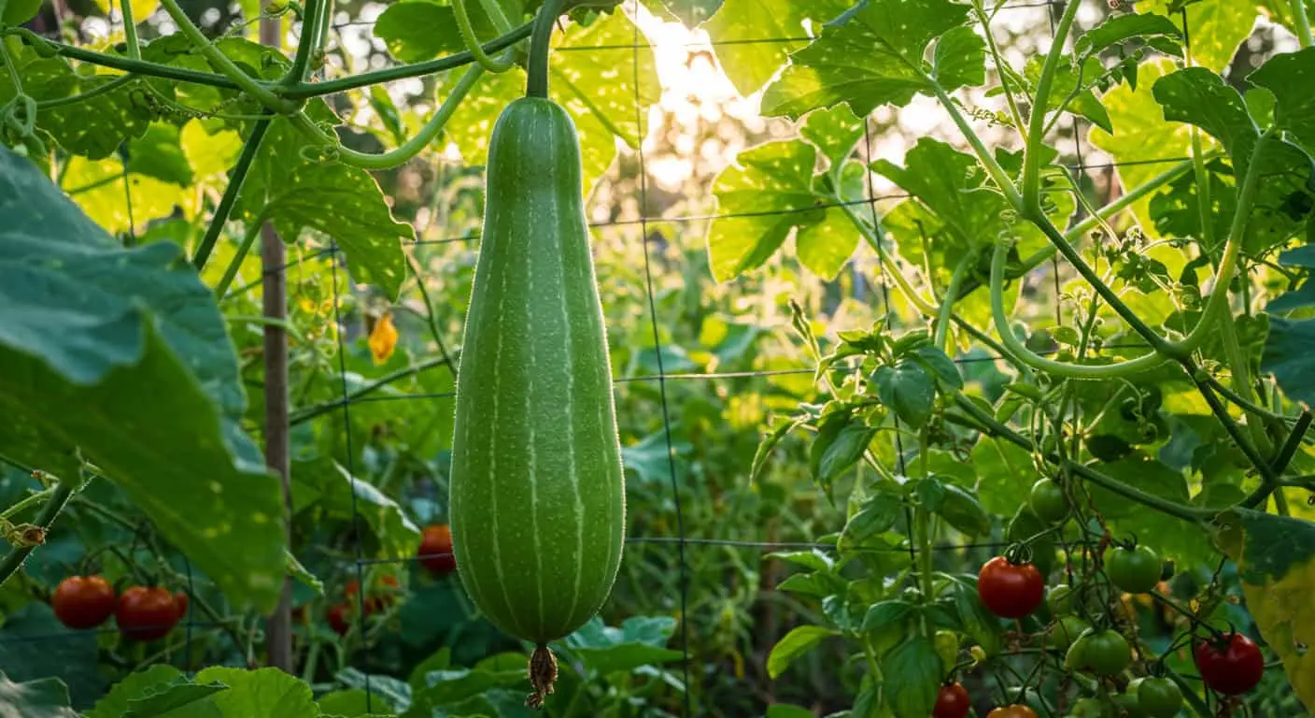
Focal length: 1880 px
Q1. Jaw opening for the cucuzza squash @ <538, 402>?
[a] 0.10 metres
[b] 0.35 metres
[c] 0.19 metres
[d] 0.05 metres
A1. [a] 0.10 metres

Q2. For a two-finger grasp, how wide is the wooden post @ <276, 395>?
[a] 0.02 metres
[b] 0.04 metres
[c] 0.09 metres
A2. [a] 0.02 metres

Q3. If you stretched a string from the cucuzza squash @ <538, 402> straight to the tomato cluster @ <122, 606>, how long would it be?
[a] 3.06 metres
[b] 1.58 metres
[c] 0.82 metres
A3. [c] 0.82 metres

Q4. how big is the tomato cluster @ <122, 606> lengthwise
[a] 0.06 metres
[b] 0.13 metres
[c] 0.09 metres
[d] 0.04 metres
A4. [b] 0.13 metres

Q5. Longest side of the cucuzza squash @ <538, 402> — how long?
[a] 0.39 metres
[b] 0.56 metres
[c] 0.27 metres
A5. [a] 0.39 metres

